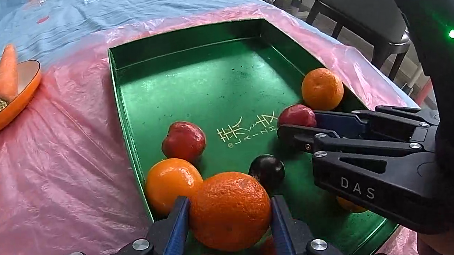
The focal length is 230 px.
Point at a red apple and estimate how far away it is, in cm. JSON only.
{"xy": [184, 141], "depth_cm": 16.0}
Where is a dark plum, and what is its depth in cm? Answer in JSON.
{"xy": [267, 169], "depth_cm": 15.7}
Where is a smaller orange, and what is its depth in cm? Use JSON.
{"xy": [172, 180], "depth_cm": 13.4}
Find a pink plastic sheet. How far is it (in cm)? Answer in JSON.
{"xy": [43, 175], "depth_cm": 14.8}
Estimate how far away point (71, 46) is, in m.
0.28
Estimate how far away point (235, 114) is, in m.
0.21
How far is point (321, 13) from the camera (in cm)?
81.7
